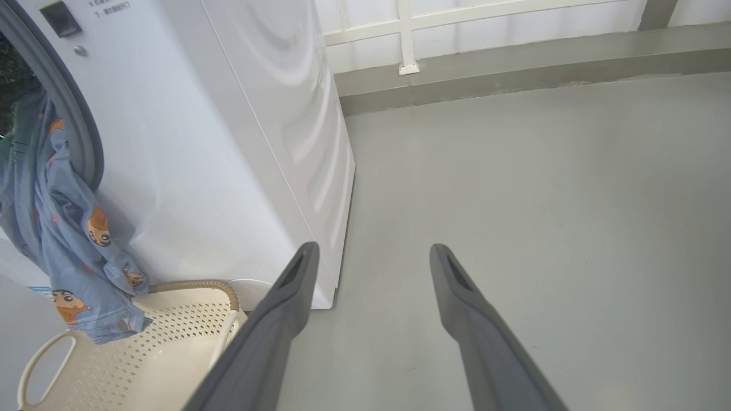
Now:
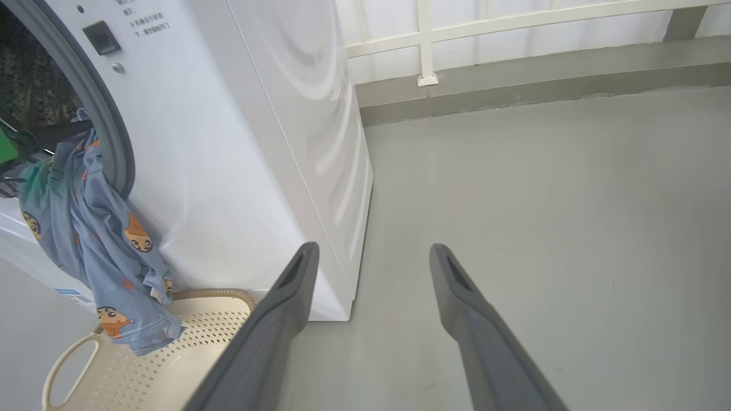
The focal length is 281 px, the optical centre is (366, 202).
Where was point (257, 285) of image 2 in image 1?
[238, 276]
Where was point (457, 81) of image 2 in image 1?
[439, 70]
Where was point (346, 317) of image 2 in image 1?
[328, 305]
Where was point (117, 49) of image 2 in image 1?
[78, 31]
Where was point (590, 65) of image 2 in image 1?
[568, 54]
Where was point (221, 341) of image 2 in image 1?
[204, 334]
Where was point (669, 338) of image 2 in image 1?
[638, 316]
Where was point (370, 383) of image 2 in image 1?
[353, 369]
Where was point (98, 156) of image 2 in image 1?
[66, 143]
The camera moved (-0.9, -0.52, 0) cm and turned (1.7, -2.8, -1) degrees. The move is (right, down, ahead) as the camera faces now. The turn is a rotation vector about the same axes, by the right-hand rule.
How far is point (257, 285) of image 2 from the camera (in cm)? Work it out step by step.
In image 1: (238, 276)
Lens distortion: small
Without the rotation = (238, 276) rotated by (-1.7, 2.8, 1) degrees = (252, 281)
Shift in x = 252 - 257 = -5 px, too small to triangulate
Estimated depth ≈ 39.7 cm
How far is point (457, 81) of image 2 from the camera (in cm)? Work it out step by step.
In image 1: (439, 70)
Lens distortion: small
Without the rotation = (439, 70) rotated by (-1.7, 2.8, 1) degrees = (455, 80)
Shift in x = 455 - 457 = -2 px, too small to triangulate
Estimated depth ≈ 88.4 cm
